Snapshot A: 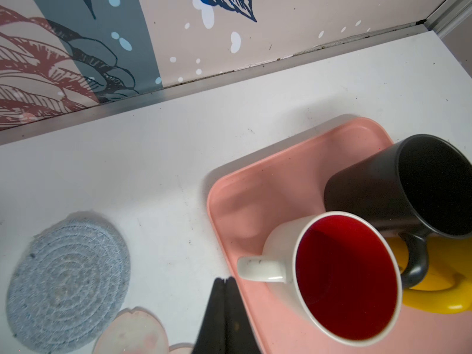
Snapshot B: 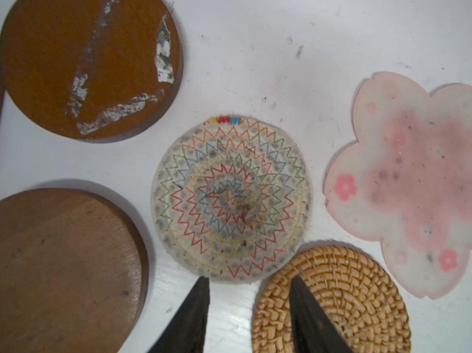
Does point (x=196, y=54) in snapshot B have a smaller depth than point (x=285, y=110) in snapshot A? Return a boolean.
true
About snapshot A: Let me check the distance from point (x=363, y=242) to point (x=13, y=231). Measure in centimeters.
33.1 cm
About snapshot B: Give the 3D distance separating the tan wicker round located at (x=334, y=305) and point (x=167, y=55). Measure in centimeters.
18.9 cm
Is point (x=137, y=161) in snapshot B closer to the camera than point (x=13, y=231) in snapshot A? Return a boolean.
true
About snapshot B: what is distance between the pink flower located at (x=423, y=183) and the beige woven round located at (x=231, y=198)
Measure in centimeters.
14.3 cm
